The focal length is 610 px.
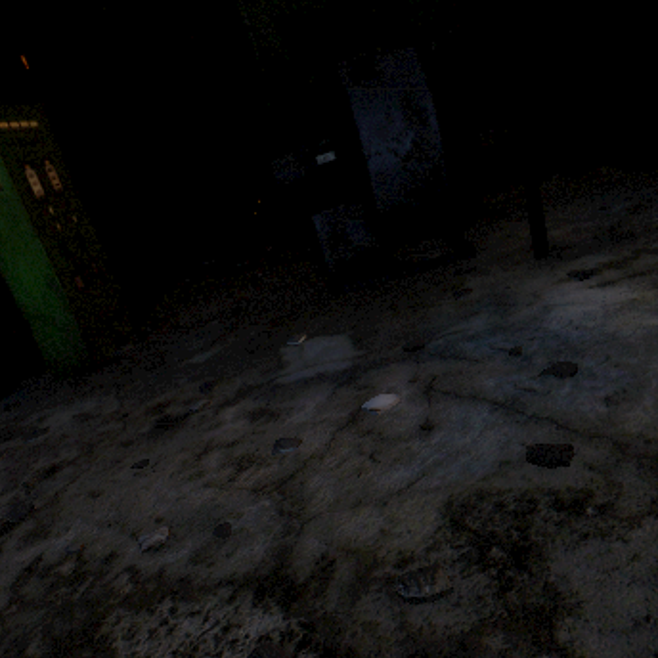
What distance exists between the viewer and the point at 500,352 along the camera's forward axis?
12.3ft

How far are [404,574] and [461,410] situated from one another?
1.21 m

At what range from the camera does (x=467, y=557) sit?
2238 mm

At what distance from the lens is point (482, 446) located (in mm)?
2877

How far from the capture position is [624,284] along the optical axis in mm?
4181

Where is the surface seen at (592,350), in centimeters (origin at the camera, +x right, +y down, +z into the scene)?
(145, 13, 345)

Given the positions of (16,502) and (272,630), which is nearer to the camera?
(272,630)

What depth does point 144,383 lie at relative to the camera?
5.06 m

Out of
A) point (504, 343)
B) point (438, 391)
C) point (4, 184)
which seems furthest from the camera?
point (4, 184)

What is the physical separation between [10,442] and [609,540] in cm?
430

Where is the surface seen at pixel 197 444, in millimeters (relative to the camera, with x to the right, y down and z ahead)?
(-815, 724, 3723)

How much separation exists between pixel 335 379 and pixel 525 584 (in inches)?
84.9

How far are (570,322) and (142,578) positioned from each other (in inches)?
113

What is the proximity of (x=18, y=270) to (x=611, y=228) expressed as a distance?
5.20 metres

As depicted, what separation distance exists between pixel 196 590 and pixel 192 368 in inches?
109

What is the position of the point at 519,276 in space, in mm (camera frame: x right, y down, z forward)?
(1484, -397, 4894)

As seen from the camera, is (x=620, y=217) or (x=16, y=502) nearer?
(x=16, y=502)

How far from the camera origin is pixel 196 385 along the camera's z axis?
15.4 ft

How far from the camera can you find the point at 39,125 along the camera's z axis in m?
6.06

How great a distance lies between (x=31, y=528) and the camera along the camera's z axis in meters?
3.32

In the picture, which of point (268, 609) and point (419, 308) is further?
point (419, 308)

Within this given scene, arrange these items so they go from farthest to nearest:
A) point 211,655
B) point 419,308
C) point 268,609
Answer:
point 419,308, point 268,609, point 211,655

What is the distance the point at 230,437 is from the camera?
3697 mm
